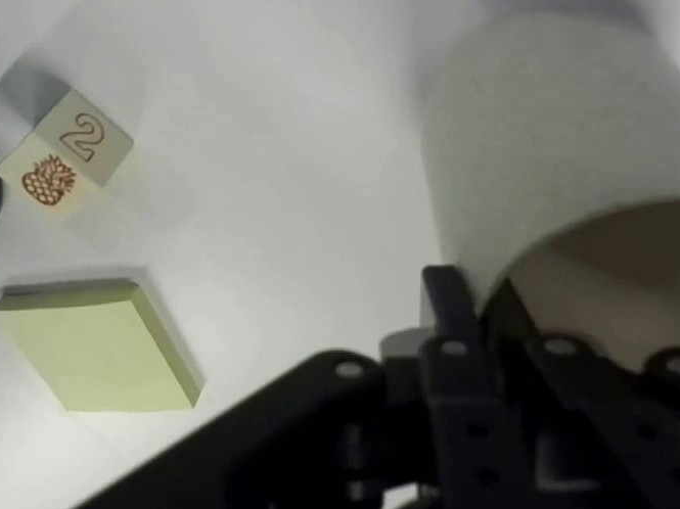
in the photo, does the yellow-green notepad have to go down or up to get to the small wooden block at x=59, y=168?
Up

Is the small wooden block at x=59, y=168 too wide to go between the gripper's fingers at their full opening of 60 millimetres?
No

